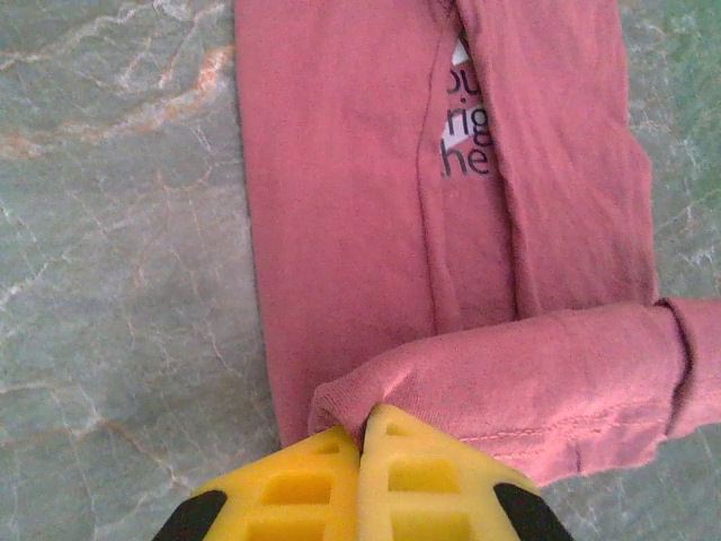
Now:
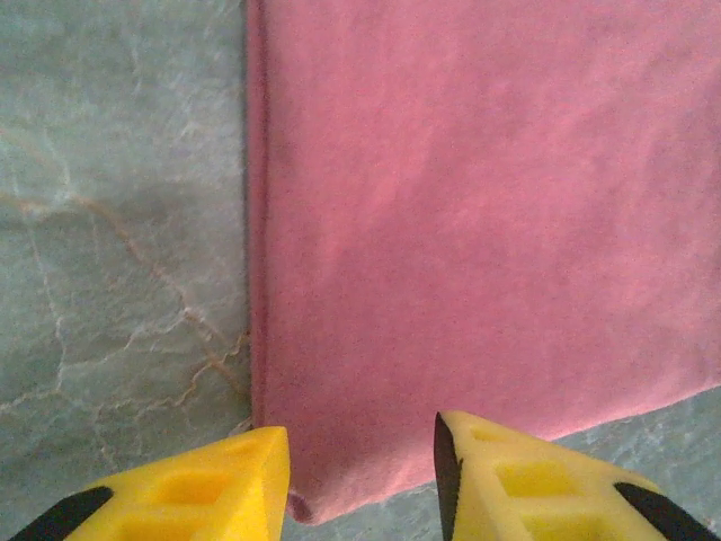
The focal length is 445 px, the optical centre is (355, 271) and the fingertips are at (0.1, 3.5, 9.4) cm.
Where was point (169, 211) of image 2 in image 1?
[158, 417]
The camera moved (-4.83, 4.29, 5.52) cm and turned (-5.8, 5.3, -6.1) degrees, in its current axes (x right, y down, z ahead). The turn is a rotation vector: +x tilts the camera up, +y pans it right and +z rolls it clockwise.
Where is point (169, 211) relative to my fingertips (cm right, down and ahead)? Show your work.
Match in image 1: (158, 417)
Lens distortion: small
With the camera's turn undone = (158, 417) rotated by (5.8, -5.3, 6.1) degrees = (100, 350)
Parallax in y = 350 - 211 = 139 px
Pixels from centre = 350 - 271 = 79 px
Depth = (focal length × move down - pixels from centre × move ahead) / parallax = (445 × 4.29 - 79 × 5.52) / 139 = (1909.05 - 436.08) / 139 = 1472.97 / 139 = 10.6 cm
Right of the camera = (x - centre x) × depth / focal length = (169 - 355) × 10.6 / 445 = -4.4 cm
Down from the camera = (y - centre y) × depth / focal length = (211 - 271) × 10.6 / 445 = -1.4 cm
From the fingertips = (right, down, depth) - fingertips = (-4.4, -1.4, 10.6) - (0.1, 3.5, 9.4) = (-4.5, -4.9, 1.2) cm
Between the fingers? no
